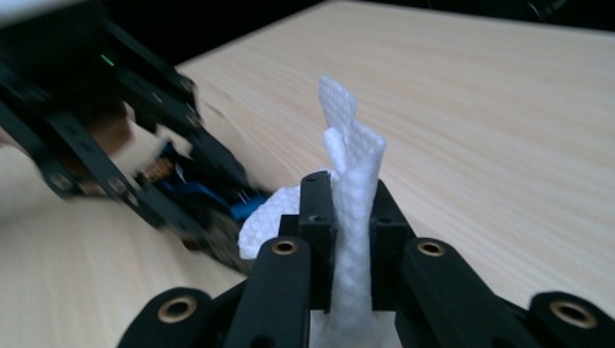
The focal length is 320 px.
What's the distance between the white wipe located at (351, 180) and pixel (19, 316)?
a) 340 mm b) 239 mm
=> b) 239 mm
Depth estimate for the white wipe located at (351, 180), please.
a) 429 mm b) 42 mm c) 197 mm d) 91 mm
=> d) 91 mm
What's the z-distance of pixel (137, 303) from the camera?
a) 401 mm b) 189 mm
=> b) 189 mm
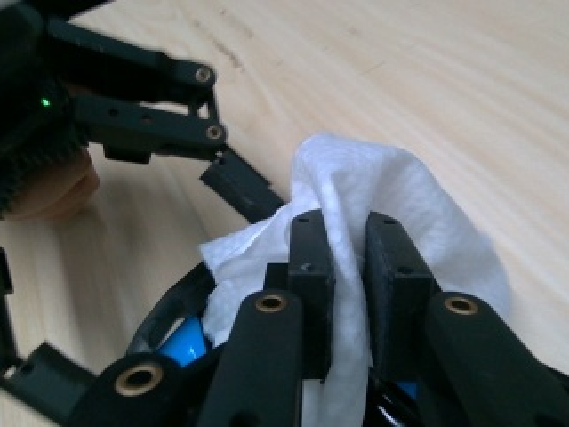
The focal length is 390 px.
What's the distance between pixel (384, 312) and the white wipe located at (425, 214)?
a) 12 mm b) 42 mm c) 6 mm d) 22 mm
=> b) 42 mm
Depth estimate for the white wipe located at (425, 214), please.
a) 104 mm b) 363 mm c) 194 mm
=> a) 104 mm
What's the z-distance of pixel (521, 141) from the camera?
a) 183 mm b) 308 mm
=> a) 183 mm
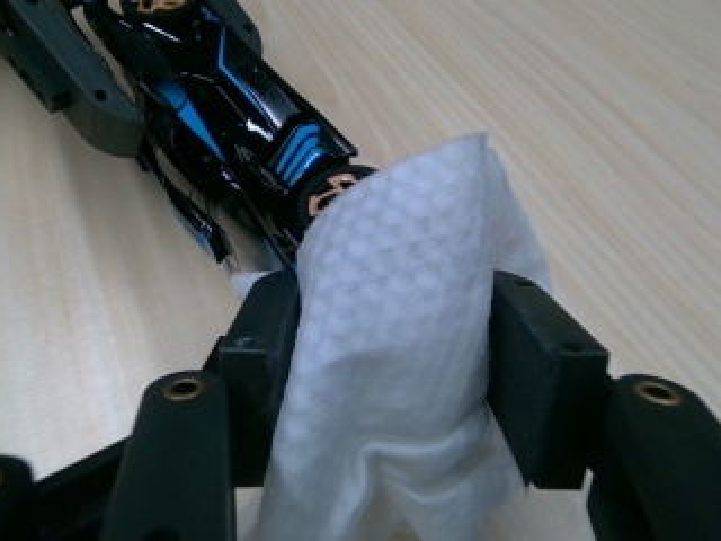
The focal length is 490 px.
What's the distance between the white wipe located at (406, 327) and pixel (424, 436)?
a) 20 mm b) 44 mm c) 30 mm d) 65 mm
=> a) 20 mm
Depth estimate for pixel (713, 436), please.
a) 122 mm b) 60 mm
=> b) 60 mm
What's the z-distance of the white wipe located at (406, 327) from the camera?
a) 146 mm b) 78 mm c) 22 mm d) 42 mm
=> b) 78 mm
